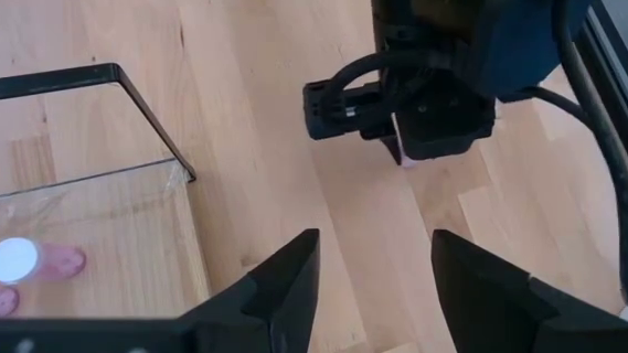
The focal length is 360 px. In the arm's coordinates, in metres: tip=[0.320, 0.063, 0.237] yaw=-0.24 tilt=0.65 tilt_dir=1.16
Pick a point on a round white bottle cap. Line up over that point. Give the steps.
Round white bottle cap: at (16, 252)
Where the gripper would land: (325, 276)
Offset right in the picture ≈ -0.200 m
Offset up in the picture ≈ 0.009 m
Picture right, in the arm's axes = (cos(yaw), sin(yaw)) = (cos(-0.24), sin(-0.24)) = (0.971, -0.238)
Picture up, in the arm's axes = (-sin(yaw), cos(yaw)) = (0.238, 0.971)
Move = offset right × picture right + offset up × picture up = -0.200 × (0.971, -0.238) + 0.009 × (0.238, 0.971) = (-0.192, 0.056) m
New position = tip + move = (0.320, 0.063) + (-0.192, 0.056) = (0.128, 0.119) m
Distance to move = √((-0.192)² + 0.056²) = 0.200 m
Lined up to begin with (within 0.02 m)? 0.200 ≥ 0.02, so no
